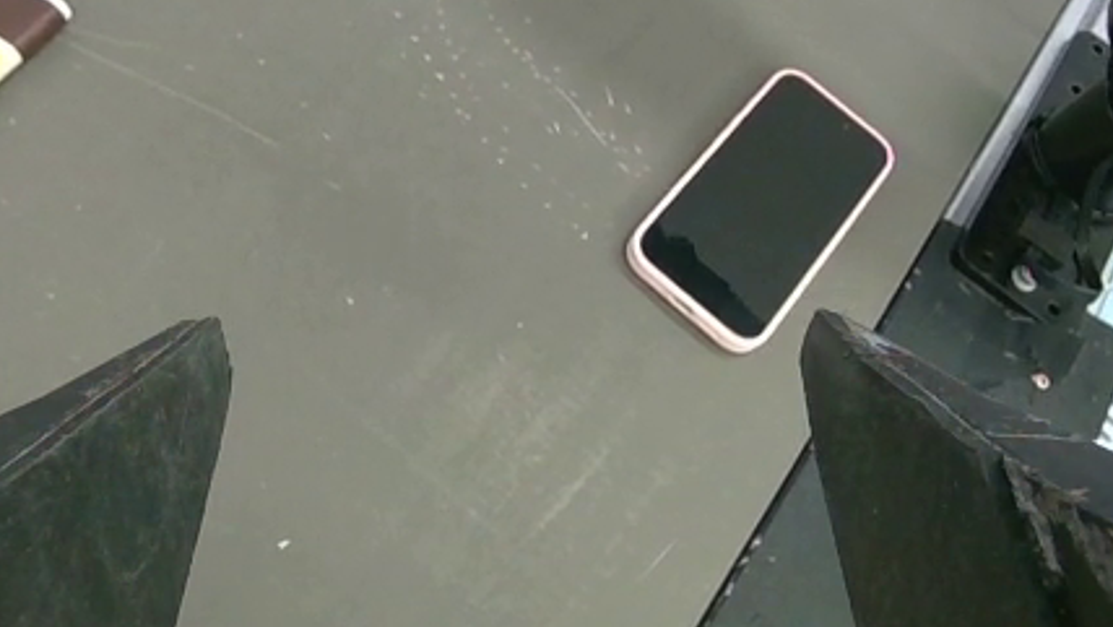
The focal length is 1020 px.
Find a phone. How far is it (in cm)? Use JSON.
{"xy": [732, 248], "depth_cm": 47.1}
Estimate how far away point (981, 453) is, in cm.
9.2
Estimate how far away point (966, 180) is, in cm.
53.4
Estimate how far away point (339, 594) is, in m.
0.377
